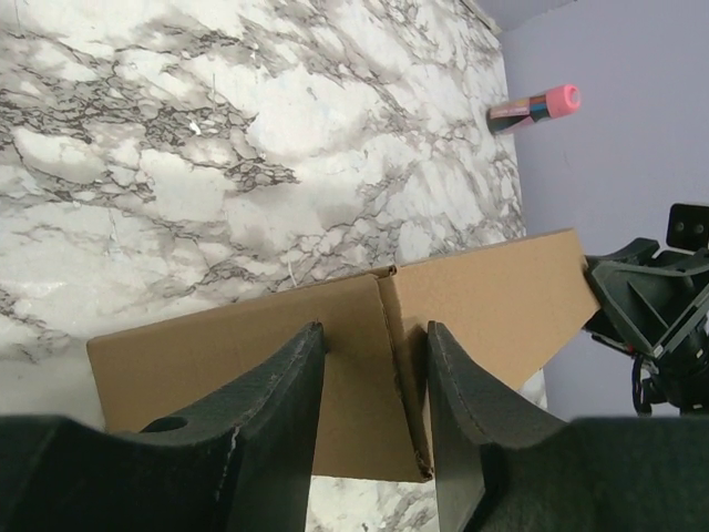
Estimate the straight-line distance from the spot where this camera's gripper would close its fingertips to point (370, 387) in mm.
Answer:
19

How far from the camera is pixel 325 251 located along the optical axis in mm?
395

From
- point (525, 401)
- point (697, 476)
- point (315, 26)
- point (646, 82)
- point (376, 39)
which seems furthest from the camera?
point (646, 82)

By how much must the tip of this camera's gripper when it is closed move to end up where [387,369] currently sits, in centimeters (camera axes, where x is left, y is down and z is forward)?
(-0.5, 1.2, 0.1)

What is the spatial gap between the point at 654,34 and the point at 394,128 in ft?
1.729

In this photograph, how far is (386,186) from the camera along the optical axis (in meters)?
0.480

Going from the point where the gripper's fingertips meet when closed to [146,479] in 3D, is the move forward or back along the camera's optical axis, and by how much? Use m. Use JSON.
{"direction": "back", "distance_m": 0.101}

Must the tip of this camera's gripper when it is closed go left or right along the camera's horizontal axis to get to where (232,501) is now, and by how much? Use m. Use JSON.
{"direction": "left", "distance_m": 0.022}

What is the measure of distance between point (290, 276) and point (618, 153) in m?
0.649

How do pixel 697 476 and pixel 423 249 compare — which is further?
pixel 423 249

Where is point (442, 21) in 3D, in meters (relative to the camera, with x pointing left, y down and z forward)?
(-0.120, -0.331, 0.643)

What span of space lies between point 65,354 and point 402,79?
433mm

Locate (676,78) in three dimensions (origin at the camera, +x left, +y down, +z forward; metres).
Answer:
(-0.498, -0.291, 0.700)

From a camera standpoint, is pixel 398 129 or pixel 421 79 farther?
pixel 421 79

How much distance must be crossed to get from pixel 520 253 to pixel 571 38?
2.377 feet

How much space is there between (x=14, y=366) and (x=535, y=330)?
0.805 feet

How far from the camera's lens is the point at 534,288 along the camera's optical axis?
10.10 inches

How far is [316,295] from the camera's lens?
16.5 cm

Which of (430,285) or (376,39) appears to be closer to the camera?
(430,285)

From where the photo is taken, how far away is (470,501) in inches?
2.44

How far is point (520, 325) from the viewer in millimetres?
229

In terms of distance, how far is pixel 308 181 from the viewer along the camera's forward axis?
391mm

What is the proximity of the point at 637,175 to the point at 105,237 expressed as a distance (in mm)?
766

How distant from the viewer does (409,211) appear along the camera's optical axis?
0.509 meters

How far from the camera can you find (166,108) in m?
0.299

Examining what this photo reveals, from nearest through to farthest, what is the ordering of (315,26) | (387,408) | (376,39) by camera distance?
(387,408), (315,26), (376,39)

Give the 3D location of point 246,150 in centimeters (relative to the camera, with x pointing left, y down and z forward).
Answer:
(7.5, -8.1, 34.3)
